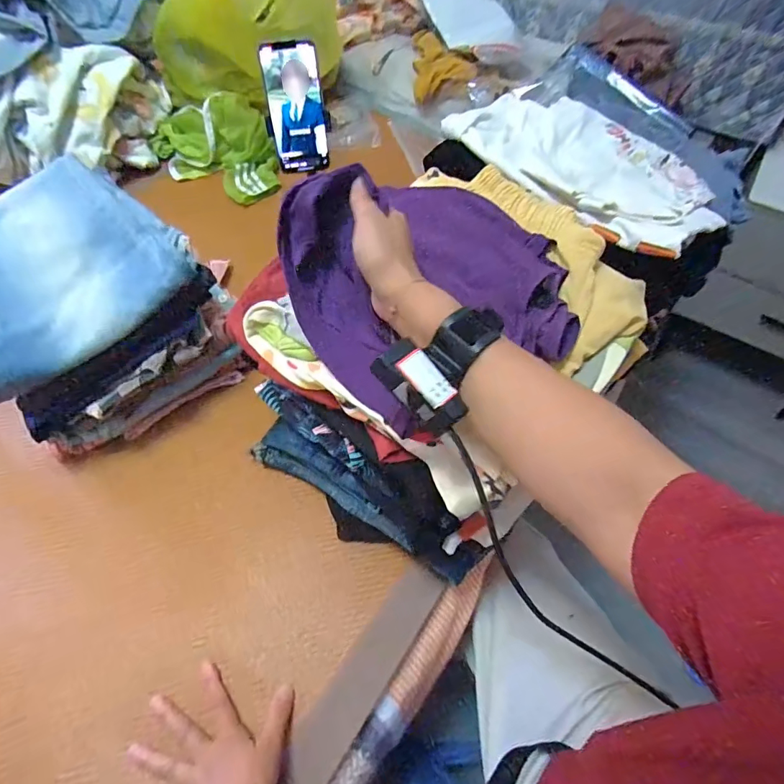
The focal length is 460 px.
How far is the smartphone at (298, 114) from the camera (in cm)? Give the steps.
Edges: (286, 40), (306, 172)
Physical size across the view ≈ 18.2 cm
Size in pixels = √((306 - 286)² + (172 - 40)²) = 134 px
Depth = focal length · physical size / size in pixels = 460 · 18.2 / 134 = 62.5 cm
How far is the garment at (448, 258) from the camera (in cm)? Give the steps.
Edges: (290, 189), (417, 434)
Physical size across the view ≈ 24.1 cm
Size in pixels = √((417 - 290)² + (434 - 189)²) = 276 px
Depth = focal length · physical size / size in pixels = 460 · 24.1 / 276 = 40.2 cm
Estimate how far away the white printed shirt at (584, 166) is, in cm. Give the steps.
Edges: (449, 115), (679, 256)
Physical size across the view ≈ 30.2 cm
Size in pixels = √((679 - 449)² + (256 - 115)²) = 270 px
Depth = focal length · physical size / size in pixels = 460 · 30.2 / 270 = 51.5 cm
